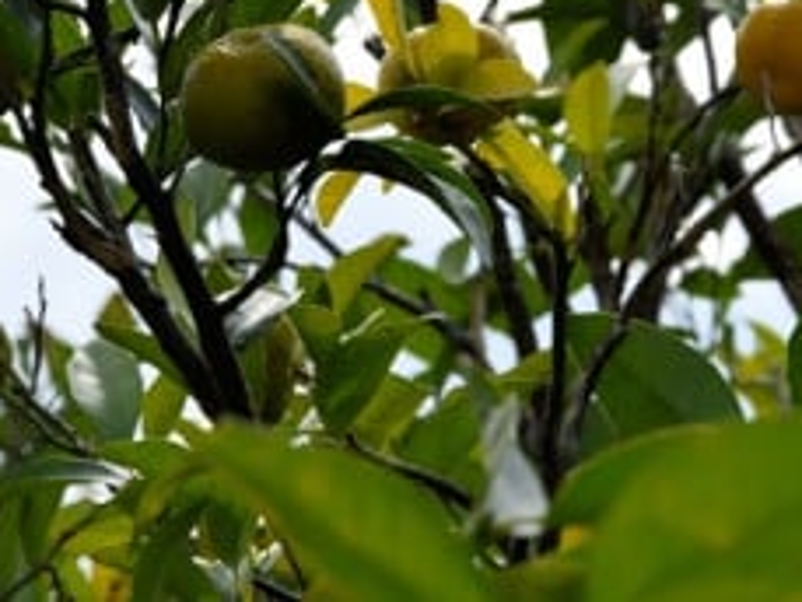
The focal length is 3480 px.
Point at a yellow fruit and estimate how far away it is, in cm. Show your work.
Position in the image: (264, 96)
Opposite edges: (183, 124), (337, 71)
Size in pixels = sqrt((337 - 183)^2 + (124 - 71)^2) = 163 px
Real size: about 5.5 cm
Distance = focal length * real size / size in pixels = 3480 * 5.5 / 163 = 117.4 cm
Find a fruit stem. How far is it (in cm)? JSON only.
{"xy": [145, 180], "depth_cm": 115.0}
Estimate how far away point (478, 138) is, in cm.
126.1
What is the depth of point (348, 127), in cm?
122.5
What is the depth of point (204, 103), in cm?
117.5
